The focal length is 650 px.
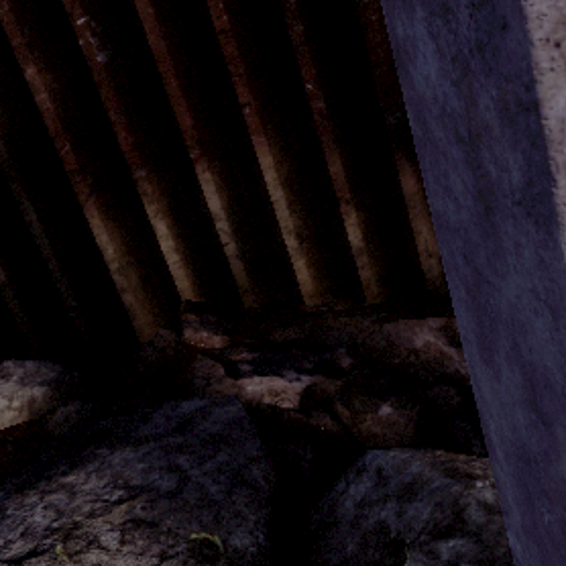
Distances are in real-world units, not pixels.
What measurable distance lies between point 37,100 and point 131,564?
12.4 ft

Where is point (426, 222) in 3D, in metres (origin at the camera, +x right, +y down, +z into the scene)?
(1.11, -0.45, 5.72)

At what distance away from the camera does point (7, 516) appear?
3.17 m

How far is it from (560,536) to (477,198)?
634 millimetres

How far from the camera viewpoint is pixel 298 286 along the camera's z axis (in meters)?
5.77

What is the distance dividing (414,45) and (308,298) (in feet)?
15.2

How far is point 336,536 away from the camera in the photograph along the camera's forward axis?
3.07 metres

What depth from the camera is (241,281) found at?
18.7ft

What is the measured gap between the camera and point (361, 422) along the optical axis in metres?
4.37

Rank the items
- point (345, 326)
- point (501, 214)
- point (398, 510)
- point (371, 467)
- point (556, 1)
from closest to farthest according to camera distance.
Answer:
point (556, 1) → point (501, 214) → point (398, 510) → point (371, 467) → point (345, 326)

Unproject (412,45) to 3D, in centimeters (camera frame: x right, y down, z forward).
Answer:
(20, -39, 121)

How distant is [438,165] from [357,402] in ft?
11.1

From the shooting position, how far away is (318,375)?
185 inches

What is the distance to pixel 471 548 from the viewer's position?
8.40 feet

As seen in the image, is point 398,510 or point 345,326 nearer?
point 398,510

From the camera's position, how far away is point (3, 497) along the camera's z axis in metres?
3.36

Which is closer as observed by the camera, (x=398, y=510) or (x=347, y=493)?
(x=398, y=510)

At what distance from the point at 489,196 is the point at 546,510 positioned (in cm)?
62

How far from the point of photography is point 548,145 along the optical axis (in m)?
0.81

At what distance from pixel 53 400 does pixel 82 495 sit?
1556mm

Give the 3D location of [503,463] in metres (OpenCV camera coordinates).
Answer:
(0.47, 0.41, 1.51)

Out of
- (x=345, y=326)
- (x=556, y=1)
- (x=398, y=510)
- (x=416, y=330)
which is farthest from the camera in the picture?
(x=345, y=326)

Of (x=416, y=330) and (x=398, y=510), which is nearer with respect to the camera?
(x=398, y=510)
